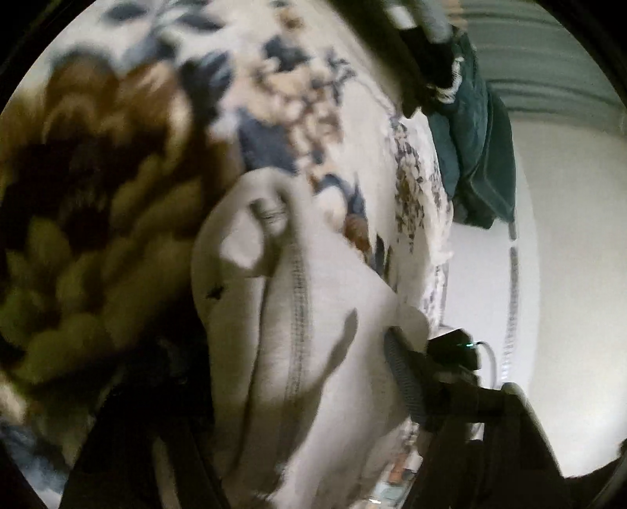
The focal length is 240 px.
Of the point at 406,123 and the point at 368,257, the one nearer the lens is the point at 368,257.
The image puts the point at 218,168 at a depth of 3.7 in.
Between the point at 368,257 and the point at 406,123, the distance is 11.2 in.
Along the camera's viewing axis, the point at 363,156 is 8.4 in out.
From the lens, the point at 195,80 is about 2.9 in away.
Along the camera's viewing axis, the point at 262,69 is 4.1 in out.
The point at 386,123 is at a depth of 10.6 in.
